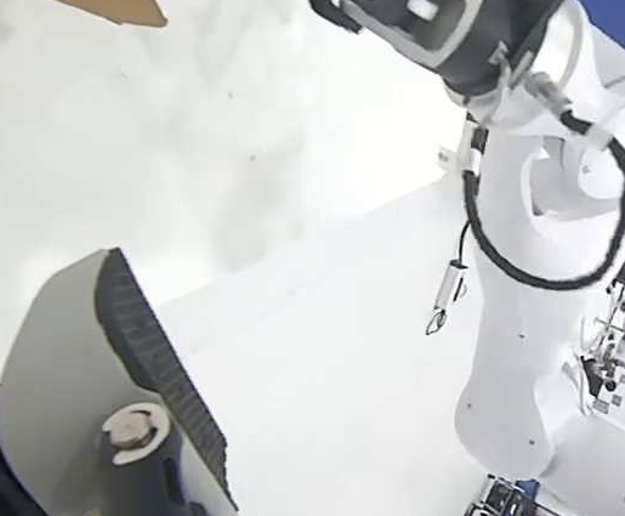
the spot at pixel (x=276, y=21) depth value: 42 cm
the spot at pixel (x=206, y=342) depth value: 179 cm
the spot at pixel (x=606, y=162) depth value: 30 cm
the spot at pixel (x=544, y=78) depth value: 27 cm
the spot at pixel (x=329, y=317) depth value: 228 cm
